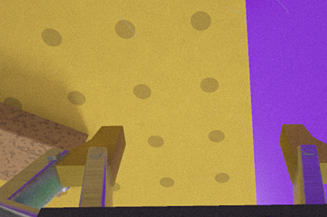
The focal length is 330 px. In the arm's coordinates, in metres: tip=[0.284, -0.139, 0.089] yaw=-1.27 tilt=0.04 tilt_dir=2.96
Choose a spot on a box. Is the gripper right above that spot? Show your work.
Box: at (27, 139)
Going straight down, the gripper lands at: (204, 47)
Offset right in the image ≈ -0.116 m
Offset up in the image ≈ -0.055 m
Image right, in the arm's axes = (cos(yaw), sin(yaw)) = (cos(-1.27), sin(-1.27)) = (0.296, -0.955)
Image up, in the arm's axes = (-sin(yaw), cos(yaw)) = (0.955, 0.296)
Move = offset right × image right + offset up × image up = -0.116 × (0.296, -0.955) + (-0.055) × (0.955, 0.296) = (-0.087, 0.095) m
New position = tip + move = (0.284, -0.139) + (-0.087, 0.095) = (0.197, -0.044) m
Distance to move = √((-0.087)² + 0.095²) = 0.129 m
Lined up (within 0.02 m)? 0.129 ≥ 0.02, so no
